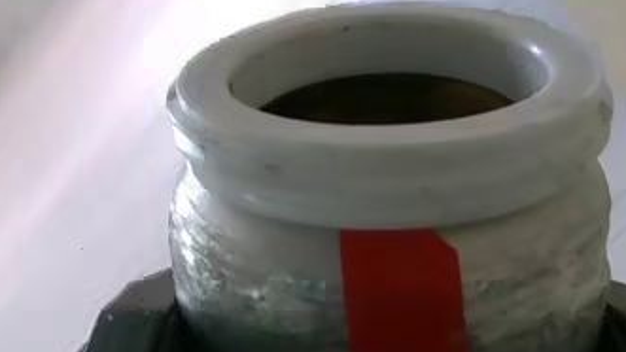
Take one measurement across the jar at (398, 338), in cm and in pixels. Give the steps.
Physical size ≈ 4.0 cm
Edge pixels: (195, 338), (594, 338)
Size in pixels = 594 − 195 = 399 px
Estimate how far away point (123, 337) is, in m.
0.074
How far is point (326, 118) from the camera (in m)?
0.082
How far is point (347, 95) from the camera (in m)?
0.082
